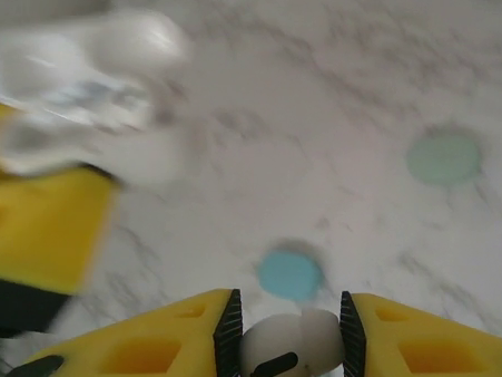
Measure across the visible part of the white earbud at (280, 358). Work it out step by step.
True size ~ 2.0 cm
Edges: (240, 358), (342, 358)
Size in the image = 342 - 240 = 102 px
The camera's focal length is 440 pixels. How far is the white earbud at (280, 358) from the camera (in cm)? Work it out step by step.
Depth = focal length * true size / size in the image = 440 * 2.0 / 102 = 8.6 cm
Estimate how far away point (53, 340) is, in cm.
53.2
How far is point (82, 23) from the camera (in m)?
0.126
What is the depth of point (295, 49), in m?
0.509
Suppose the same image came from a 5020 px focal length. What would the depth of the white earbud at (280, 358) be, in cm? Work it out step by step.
Depth = focal length * true size / size in the image = 5020 * 2.0 / 102 = 98.4 cm
